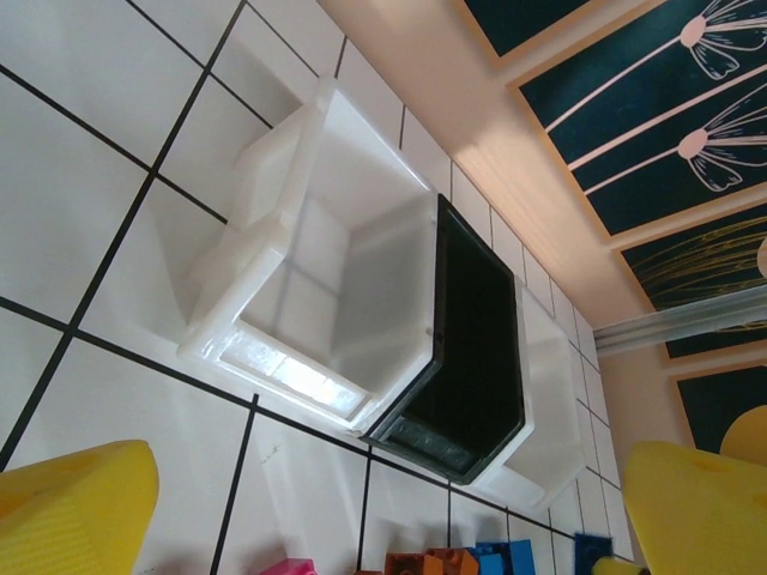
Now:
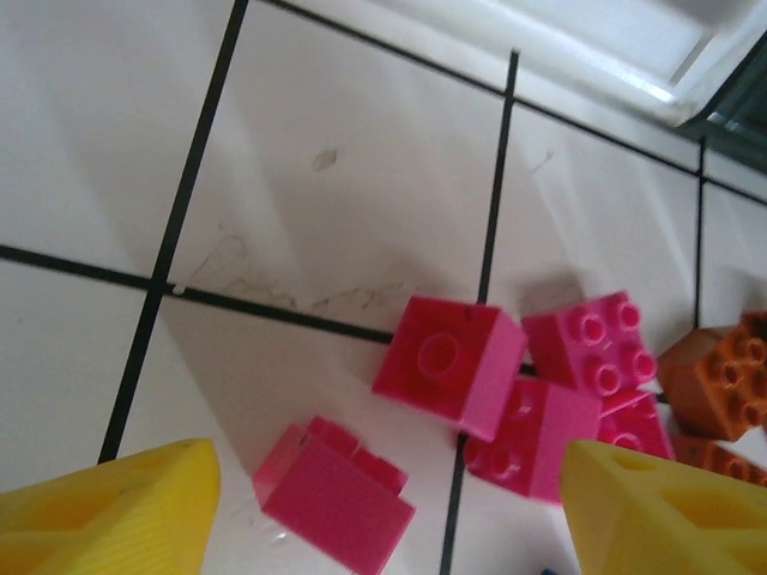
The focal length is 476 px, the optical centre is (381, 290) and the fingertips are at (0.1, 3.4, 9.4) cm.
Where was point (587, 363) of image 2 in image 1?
out of view
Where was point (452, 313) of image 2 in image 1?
out of view
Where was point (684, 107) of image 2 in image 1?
[355, 432]
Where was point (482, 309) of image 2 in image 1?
out of view
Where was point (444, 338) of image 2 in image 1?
out of view
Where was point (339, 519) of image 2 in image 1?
out of view
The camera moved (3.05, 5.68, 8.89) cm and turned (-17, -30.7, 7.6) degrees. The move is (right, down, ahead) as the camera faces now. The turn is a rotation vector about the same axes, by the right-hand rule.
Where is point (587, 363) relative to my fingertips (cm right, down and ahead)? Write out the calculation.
Same point in image 1: out of view, so can't triangulate
Estimated depth ≈ 14.8 cm
Right of the camera = (x − centre x) × depth ÷ focal length = (587 − 381) × 14.8 ÷ 476 = 6.4 cm
Down from the camera = (y − centre y) × depth ÷ focal length = (363 − 290) × 14.8 ÷ 476 = 2.3 cm
Offset = (right, down, depth) − fingertips = (6.4, 2.3, 14.8) − (0.1, 3.4, 9.4) = (6.3, -1.1, 5.4) cm
Between the fingers? no
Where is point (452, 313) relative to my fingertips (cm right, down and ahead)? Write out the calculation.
Same point in image 1: out of view, so can't triangulate
Estimated depth ≈ 13.3 cm
Right of the camera = (x − centre x) × depth ÷ focal length = (452 − 381) × 13.3 ÷ 476 = 2.0 cm
Down from the camera = (y − centre y) × depth ÷ focal length = (313 − 290) × 13.3 ÷ 476 = 0.6 cm
Offset = (right, down, depth) − fingertips = (2.0, 0.6, 13.3) − (0.1, 3.4, 9.4) = (1.9, -2.8, 3.9) cm
Between the fingers? no
